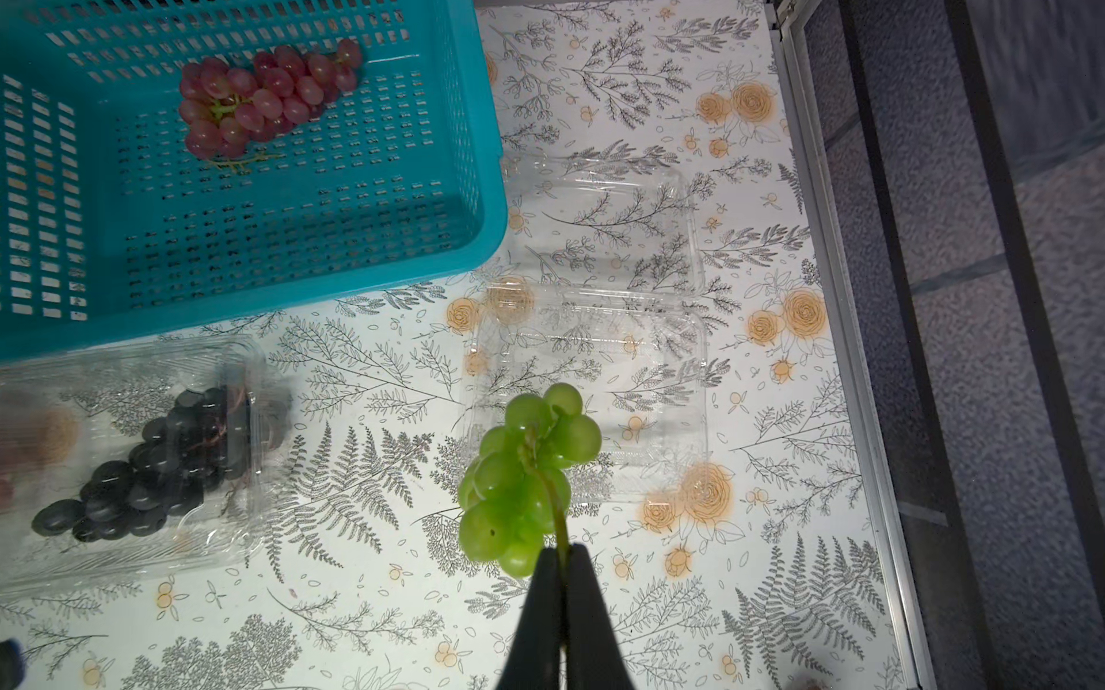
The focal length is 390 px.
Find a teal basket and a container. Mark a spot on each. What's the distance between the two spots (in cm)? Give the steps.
Teal basket: at (151, 242), depth ≈ 31.3 cm
Container: at (616, 343), depth ≈ 33.1 cm
Gap in the image plane ≈ 38.7 cm
Depth gap = 33.1 - 31.3 = 1.8 cm
Distance = √(gap in the image plane² + depth gap²) = √(38.7² + 1.8²) = 38.7 cm
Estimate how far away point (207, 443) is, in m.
0.264
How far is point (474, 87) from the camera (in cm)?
23.9
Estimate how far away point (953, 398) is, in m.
0.314
